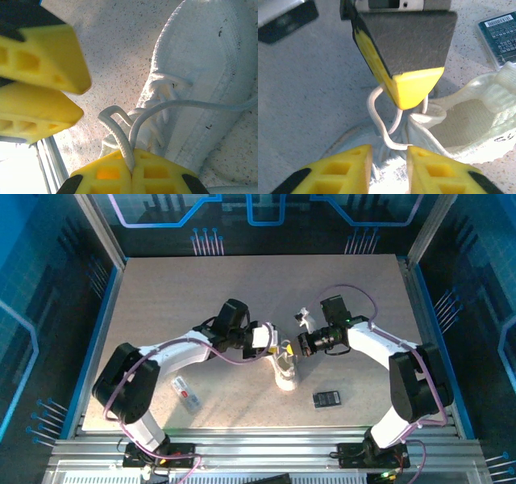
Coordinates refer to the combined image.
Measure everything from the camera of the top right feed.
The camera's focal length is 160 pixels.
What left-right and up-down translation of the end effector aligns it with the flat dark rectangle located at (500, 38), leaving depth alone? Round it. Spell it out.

right by fifteen centimetres, up by five centimetres

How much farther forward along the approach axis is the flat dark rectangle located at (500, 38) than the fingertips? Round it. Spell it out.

sixteen centimetres

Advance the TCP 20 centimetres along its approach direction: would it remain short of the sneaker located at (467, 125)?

nope

